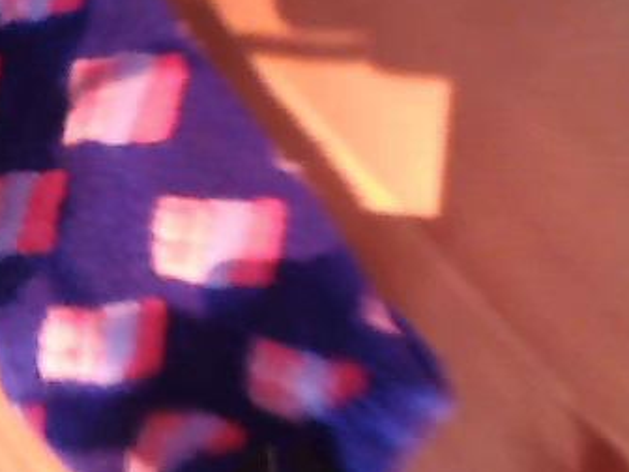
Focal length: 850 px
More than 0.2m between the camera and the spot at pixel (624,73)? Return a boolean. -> false
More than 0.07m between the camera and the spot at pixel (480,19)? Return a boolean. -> true
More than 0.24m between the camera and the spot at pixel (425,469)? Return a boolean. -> false
